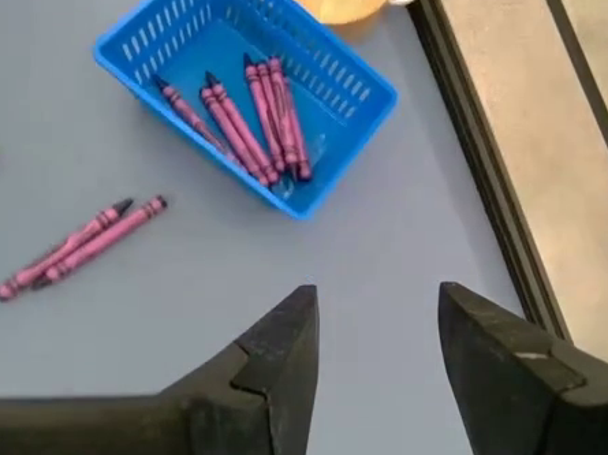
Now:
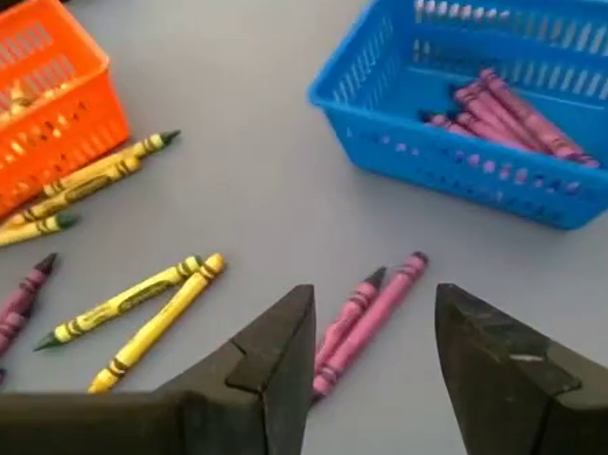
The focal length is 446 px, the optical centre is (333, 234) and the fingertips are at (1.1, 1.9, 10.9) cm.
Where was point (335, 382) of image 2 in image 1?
[65, 275]
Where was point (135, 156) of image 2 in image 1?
out of view
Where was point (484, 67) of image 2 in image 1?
[274, 56]
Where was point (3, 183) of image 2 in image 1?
out of view
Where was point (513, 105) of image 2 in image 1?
[279, 102]
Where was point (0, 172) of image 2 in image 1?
out of view
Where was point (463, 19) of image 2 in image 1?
[267, 8]
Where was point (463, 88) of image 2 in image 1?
[254, 66]
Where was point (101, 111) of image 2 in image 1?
out of view
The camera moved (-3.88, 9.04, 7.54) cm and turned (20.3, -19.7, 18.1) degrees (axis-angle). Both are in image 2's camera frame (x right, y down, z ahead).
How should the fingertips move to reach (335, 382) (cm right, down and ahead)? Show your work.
Match in image 1: (65, 275)
Lens distortion: small
With the camera's turn undone = (65, 275) rotated by (-20.3, 19.7, -18.1) degrees = (273, 490)
Disparity in y = 490 − 382 = 108 px
Pixels from centre = 490 − 234 = 256 px
Depth = (focal length × move down − pixels from centre × move ahead) / disparity = (446 × 9.04 − 256 × 7.54) / 108 = (4031.84 − 1930.24) / 108 = 2101.6 / 108 = 19.5 cm
Right of the camera = (x − centre x) × depth / focal length = (335 − 333) × 19.5 / 446 = 0.1 cm
Down from the camera = (y − centre y) × depth / focal length = (382 − 234) × 19.5 / 446 = 6.5 cm
Offset = (right, down, depth) − fingertips = (0.1, 6.5, 19.5) − (1.1, 1.9, 10.9) = (-1.0, 4.6, 8.6) cm
Between the fingers? no
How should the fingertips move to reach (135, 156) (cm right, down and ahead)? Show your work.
Match in image 1: out of view, so can't triangulate
Estimated depth ≈ 27.8 cm
Right of the camera = (x − centre x) × depth / focal length = (135 − 333) × 27.8 / 446 = -12.3 cm
Down from the camera = (y − centre y) × depth / focal length = (156 − 234) × 27.8 / 446 = -4.9 cm
Offset = (right, down, depth) − fingertips = (-12.3, -4.9, 27.8) − (1.1, 1.9, 10.9) = (-13.4, -6.8, 16.9) cm
Between the fingers? no
